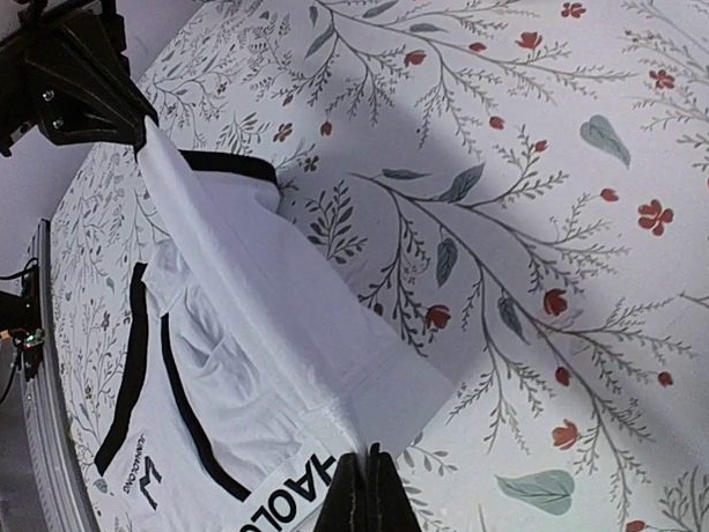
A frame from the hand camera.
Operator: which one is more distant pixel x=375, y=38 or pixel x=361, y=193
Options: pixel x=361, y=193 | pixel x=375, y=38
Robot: pixel x=375, y=38
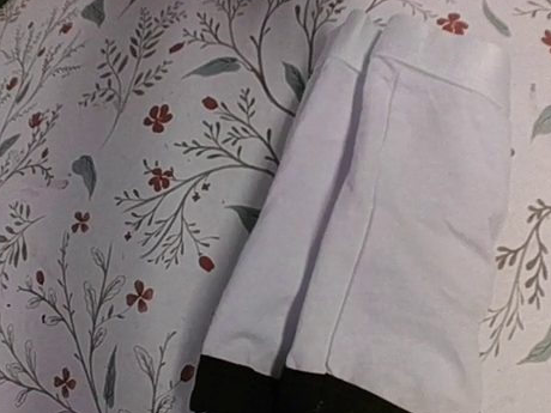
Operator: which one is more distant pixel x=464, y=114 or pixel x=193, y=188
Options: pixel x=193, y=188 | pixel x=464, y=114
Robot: pixel x=193, y=188
